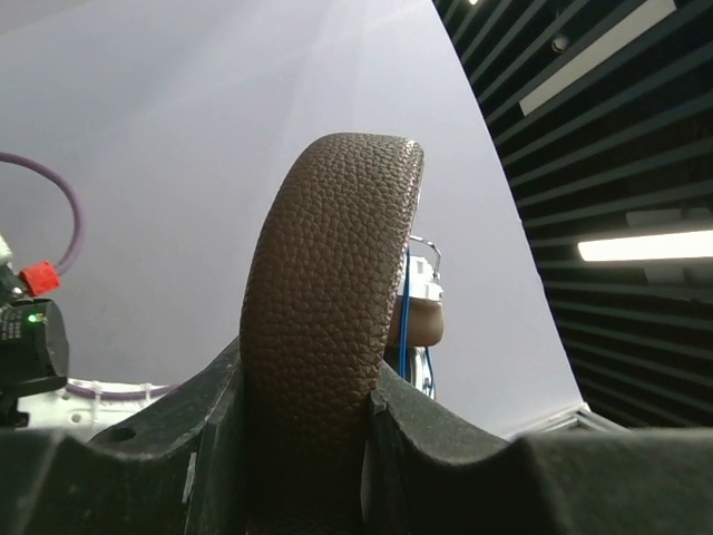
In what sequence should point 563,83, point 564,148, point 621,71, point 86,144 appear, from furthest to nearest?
point 564,148, point 563,83, point 621,71, point 86,144

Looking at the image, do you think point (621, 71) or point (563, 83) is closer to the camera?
point (621, 71)

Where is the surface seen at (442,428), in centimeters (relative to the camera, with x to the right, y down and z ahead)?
(1.3, 2.6, 7.8)

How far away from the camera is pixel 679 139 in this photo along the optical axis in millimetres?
2058

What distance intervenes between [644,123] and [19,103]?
2.301m

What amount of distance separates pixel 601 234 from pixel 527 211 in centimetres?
66.3

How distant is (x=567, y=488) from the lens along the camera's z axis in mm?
34

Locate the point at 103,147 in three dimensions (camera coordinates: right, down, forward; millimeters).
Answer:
(-461, -218, 834)

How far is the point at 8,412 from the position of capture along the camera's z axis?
34.6cm

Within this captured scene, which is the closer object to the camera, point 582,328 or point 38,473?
point 38,473

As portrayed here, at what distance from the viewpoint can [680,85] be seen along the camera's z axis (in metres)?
1.948

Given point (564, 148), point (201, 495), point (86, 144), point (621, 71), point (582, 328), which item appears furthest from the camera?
point (582, 328)

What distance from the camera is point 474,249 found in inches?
34.32

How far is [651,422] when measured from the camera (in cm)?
303.8

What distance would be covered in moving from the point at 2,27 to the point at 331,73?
606 mm

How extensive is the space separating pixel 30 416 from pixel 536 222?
11.111ft

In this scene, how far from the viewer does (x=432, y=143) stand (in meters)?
0.870

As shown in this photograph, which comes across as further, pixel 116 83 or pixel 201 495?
pixel 116 83

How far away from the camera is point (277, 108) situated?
2.815ft

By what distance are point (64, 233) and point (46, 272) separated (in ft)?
2.045

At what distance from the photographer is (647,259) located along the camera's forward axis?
2458 millimetres

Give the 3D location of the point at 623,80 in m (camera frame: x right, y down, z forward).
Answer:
(1.144, -0.804, 2.183)
